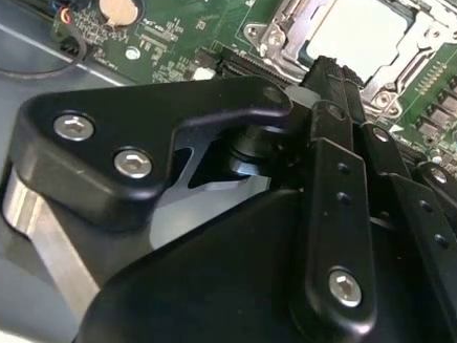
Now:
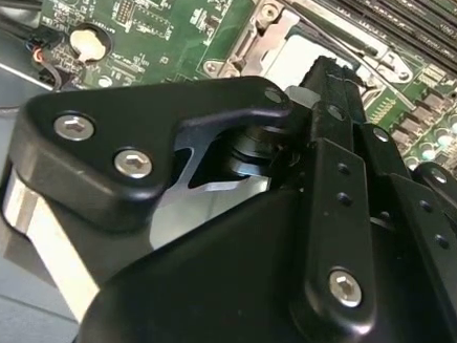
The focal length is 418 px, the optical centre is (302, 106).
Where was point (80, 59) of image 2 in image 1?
[108, 24]
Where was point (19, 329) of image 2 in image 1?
[57, 304]
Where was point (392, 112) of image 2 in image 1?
[443, 78]
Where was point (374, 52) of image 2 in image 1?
[428, 9]
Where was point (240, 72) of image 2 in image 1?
[285, 35]
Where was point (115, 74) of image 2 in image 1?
[145, 45]
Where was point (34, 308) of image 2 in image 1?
hidden
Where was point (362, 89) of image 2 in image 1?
[415, 49]
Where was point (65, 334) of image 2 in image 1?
hidden
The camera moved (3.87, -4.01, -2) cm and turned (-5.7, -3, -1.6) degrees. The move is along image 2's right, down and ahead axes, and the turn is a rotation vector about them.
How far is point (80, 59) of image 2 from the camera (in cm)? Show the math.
Same point in image 1: (108, 24)
Lens distortion: small
With the camera's turn undone = (108, 24) rotated by (5.7, 3, 1.6) degrees = (132, -23)
Shift in y = -23 - 59 = -82 px
Pixels from centre = -23 - 106 = -129 px
Depth = (focal length * move down - pixels from centre * move ahead) / shift = (418 * (-4.01) - (-129) * (-2)) / (-82) = (-1676.18 - 258) / (-82) = -1934.18 / (-82) = 23.6 cm
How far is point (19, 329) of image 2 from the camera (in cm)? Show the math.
Same point in image 1: (57, 304)
Lens distortion: too large to triangulate
Estimated depth: about 16.3 cm
